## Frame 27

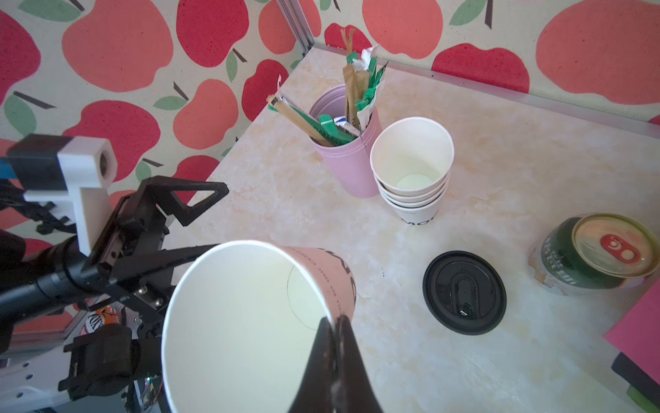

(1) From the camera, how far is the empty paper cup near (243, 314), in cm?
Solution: 14.1
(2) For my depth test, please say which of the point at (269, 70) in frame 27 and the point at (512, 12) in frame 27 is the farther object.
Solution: point at (269, 70) in frame 27
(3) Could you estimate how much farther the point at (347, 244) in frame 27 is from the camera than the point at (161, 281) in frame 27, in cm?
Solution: 20.6
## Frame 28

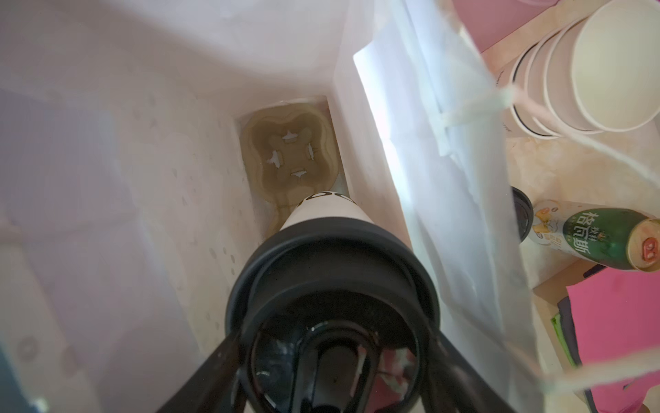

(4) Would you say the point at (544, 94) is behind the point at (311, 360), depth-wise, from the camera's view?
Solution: Yep.
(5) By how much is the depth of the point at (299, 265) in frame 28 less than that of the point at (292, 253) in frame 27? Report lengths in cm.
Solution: 2.5
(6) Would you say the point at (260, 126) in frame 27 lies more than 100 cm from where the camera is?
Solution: Nope.
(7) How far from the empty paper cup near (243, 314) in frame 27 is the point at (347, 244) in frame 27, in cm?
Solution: 28.6
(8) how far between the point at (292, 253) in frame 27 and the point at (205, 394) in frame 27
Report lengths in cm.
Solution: 7.9
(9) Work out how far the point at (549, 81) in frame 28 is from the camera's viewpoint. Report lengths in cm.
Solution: 18.2
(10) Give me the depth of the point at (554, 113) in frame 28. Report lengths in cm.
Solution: 18.7
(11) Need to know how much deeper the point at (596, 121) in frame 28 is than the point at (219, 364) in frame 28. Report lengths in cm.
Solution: 9.9
